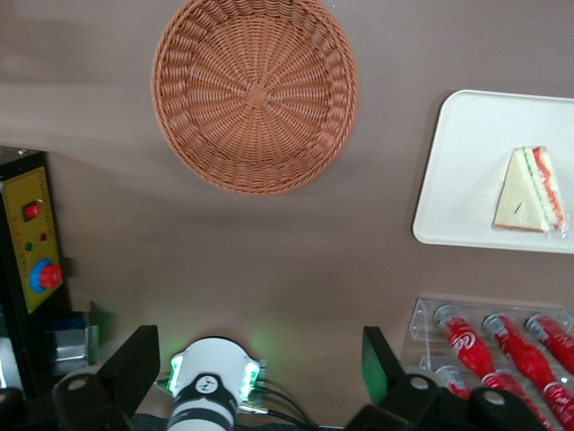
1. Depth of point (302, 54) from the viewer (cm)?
50.7
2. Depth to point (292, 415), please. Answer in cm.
83.1
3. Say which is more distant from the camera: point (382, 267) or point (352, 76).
point (382, 267)
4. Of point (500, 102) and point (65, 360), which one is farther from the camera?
point (65, 360)
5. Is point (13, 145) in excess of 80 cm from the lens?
No
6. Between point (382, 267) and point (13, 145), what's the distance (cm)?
67.8
